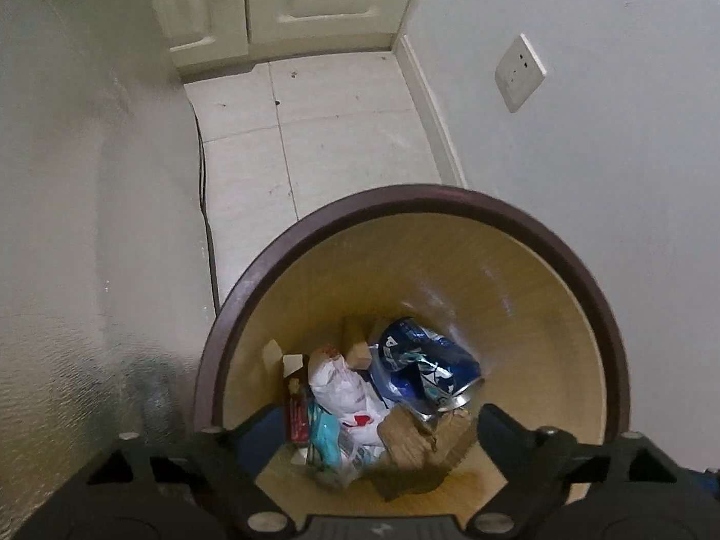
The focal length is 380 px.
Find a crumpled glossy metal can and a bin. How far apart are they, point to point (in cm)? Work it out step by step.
Crumpled glossy metal can: pixel (428, 363), depth ≈ 33.9 cm
Bin: pixel (551, 307), depth ≈ 23.4 cm
Offset across the image ≈ 8.4 cm
Depth offset = 33.9 - 23.4 = 10.5 cm
Distance = √(offset across the image² + depth offset²) = √(8.4² + 10.5²) = 13.4 cm
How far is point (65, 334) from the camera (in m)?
0.19
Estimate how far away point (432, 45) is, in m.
0.62
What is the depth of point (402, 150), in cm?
74.8
